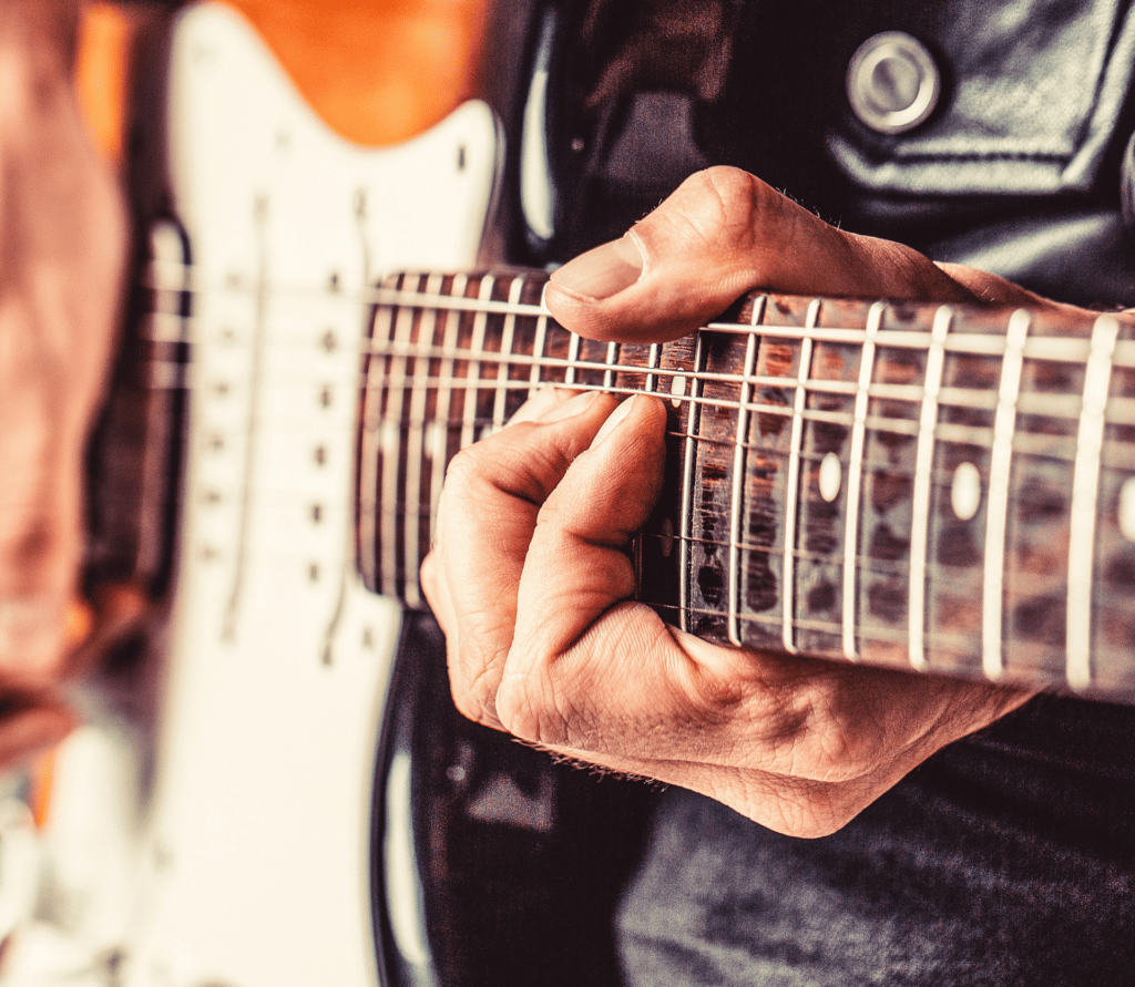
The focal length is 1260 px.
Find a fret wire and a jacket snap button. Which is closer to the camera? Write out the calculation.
Fret wire: at (1085, 500), depth ≈ 14.2 cm
Jacket snap button: at (892, 83), depth ≈ 20.6 cm
Compare the depths: 14.2 < 20.6
Closer to the camera: fret wire
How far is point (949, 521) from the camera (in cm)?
15.2
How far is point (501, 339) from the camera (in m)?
0.22
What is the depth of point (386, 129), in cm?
27.3
